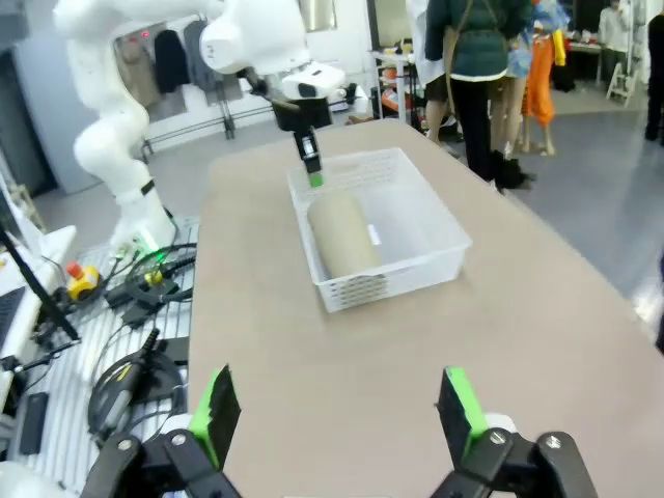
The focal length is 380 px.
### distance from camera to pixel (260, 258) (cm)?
62.6cm.

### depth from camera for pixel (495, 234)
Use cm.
58.8cm or so.

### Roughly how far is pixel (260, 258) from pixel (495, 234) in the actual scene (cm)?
~39.5cm

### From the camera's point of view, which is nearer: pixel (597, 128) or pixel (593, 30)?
Pixel (597, 128) is nearer.

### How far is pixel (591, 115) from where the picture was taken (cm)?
Roughly 315.6cm.

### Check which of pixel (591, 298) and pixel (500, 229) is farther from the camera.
Pixel (500, 229), I'd say.

